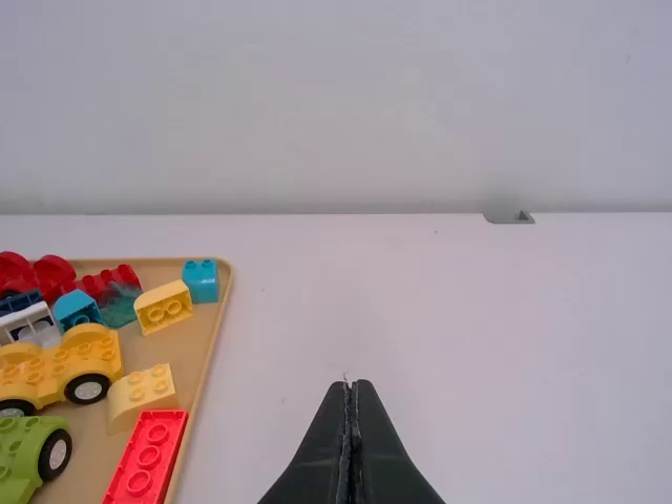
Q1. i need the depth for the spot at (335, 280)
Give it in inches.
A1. It's roughly 17.1 inches from the lens.

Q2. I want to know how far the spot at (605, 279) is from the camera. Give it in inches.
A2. 17.3 inches or so.

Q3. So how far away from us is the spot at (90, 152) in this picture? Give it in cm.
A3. The spot at (90, 152) sits about 53.8 centimetres away.

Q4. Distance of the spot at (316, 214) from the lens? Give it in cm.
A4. Maybe 59.8 centimetres.

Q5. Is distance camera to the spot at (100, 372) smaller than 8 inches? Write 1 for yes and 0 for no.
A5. 0

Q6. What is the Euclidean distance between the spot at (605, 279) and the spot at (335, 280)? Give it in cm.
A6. ~29.2 centimetres

